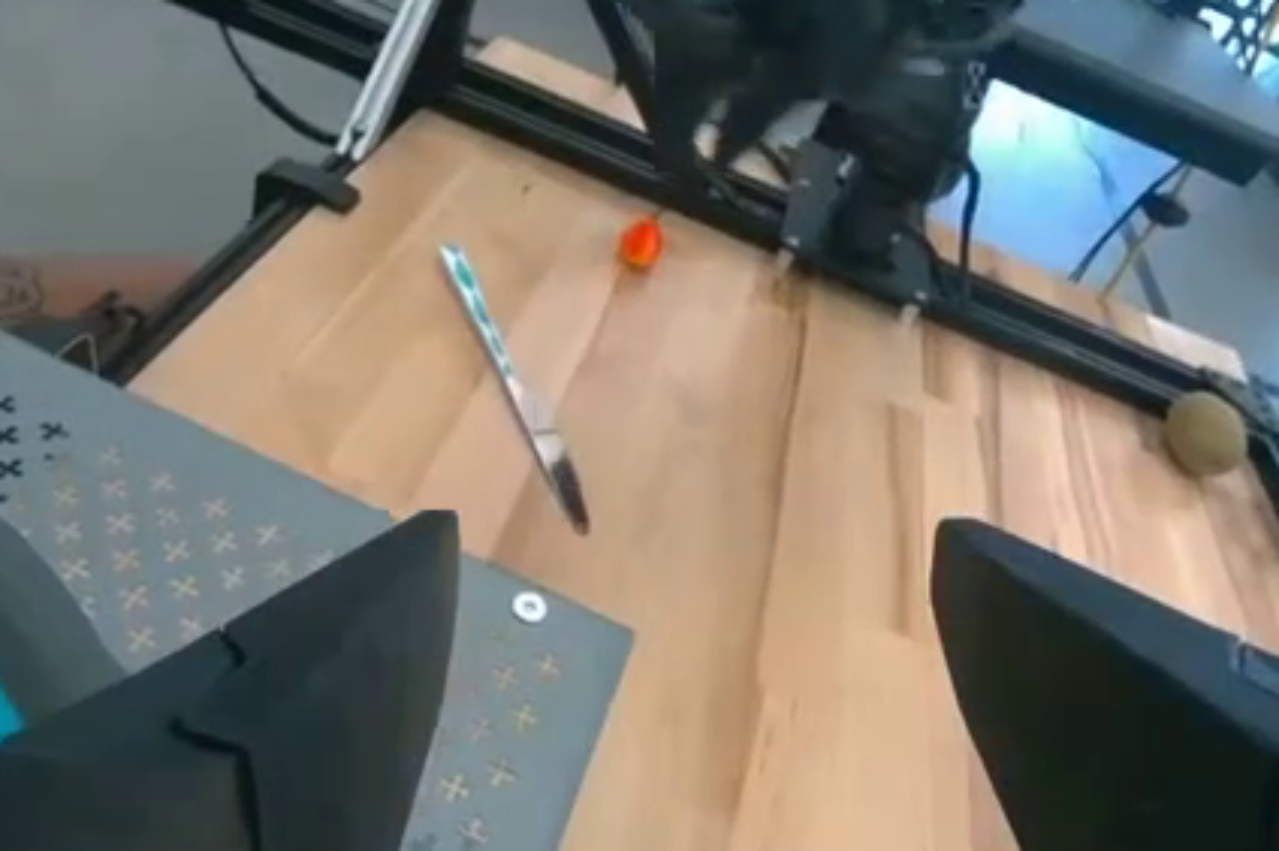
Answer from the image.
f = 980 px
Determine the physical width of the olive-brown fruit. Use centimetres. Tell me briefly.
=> 5.9 centimetres or so.
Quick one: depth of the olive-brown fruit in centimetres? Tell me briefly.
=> Approximately 73.1 centimetres.
